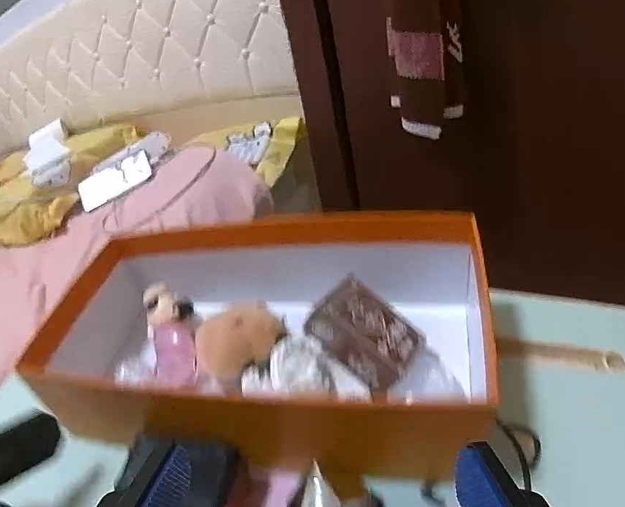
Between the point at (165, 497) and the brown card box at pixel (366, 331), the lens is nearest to the point at (165, 497).
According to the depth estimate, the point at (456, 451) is 15.6cm from the camera.
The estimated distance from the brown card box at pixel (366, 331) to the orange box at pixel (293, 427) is 6.8cm.
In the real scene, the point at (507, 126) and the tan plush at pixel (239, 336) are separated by 60.1cm, point to point.
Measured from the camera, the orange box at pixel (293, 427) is 16.0cm away.
